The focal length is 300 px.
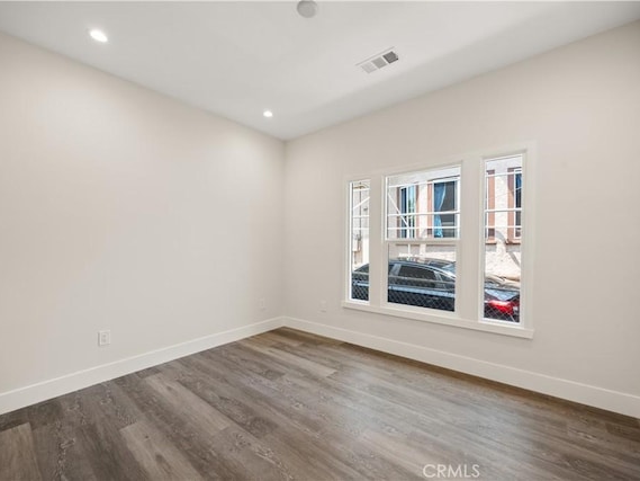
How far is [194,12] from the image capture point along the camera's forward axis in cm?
206

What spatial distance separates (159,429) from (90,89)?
2.89 meters

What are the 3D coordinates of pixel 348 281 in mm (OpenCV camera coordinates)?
(364, 528, 3857)

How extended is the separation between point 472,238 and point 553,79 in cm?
144

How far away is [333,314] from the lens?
12.9 ft

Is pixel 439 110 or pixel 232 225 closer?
pixel 439 110

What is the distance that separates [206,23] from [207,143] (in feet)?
5.07

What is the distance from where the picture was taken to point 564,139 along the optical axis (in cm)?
242

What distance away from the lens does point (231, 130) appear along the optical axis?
12.6 feet

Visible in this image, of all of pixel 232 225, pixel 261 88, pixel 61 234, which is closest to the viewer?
pixel 61 234

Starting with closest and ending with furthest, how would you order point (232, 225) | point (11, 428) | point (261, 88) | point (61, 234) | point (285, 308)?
1. point (11, 428)
2. point (61, 234)
3. point (261, 88)
4. point (232, 225)
5. point (285, 308)

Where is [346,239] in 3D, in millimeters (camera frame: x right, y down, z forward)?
(349, -13, 3855)

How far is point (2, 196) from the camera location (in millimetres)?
2213

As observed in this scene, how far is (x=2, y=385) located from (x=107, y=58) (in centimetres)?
274

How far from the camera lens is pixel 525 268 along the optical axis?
8.45ft

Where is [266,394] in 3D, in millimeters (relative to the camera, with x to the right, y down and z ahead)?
(-454, 1295, 2483)

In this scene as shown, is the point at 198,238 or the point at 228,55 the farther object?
the point at 198,238

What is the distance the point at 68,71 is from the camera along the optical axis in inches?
99.2

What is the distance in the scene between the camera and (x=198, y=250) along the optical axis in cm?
346

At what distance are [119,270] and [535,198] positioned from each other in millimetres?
3814

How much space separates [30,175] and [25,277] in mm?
810

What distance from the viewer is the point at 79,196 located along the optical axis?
2.57 m

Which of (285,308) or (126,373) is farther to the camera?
(285,308)
